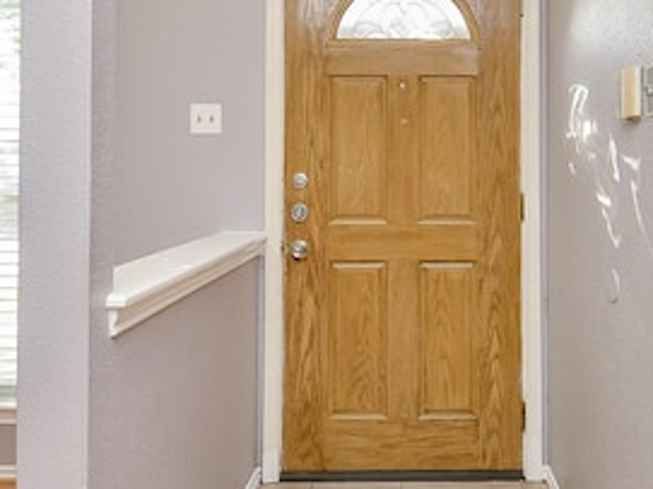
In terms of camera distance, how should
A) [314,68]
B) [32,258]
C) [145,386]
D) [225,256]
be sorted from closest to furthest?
1. [32,258]
2. [145,386]
3. [225,256]
4. [314,68]

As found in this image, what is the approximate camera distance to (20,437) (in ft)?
4.84

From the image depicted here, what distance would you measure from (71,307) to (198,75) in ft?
5.57

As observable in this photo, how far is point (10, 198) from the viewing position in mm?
3084

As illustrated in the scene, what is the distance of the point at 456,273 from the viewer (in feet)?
9.67

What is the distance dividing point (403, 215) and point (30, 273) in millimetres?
1732

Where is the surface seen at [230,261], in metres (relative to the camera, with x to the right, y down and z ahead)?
(-0.29, 0.05, 2.40)

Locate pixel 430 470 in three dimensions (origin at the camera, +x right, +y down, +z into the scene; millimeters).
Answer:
(415, 875, 3016)

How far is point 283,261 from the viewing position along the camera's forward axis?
2.98 metres

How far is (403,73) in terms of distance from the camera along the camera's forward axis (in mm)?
2885

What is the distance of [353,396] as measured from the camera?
119 inches

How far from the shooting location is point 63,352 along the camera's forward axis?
144 cm

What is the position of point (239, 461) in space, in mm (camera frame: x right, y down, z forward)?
(-289, 751, 2800)

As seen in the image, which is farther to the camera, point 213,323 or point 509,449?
point 509,449

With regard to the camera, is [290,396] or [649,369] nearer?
[649,369]

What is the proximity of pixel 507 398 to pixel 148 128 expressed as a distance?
1.74 meters

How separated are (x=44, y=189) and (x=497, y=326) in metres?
1.97

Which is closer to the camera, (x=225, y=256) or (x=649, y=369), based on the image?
(x=649, y=369)

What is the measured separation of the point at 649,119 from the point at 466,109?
4.28 feet

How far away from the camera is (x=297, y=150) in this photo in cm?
295

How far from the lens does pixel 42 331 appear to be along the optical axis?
4.73 feet

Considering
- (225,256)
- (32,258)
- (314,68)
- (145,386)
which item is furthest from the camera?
(314,68)

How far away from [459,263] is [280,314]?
72 cm
